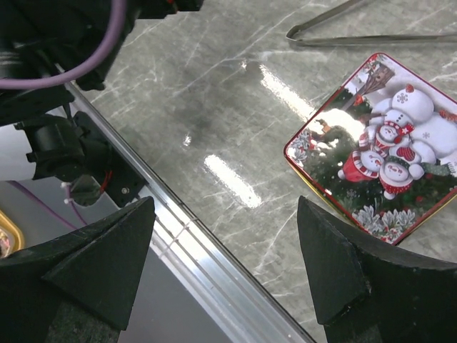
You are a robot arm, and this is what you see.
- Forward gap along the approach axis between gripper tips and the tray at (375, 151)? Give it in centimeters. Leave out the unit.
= 14.1
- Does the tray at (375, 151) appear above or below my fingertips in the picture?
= above
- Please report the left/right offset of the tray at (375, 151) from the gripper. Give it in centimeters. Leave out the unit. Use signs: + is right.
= +16.6
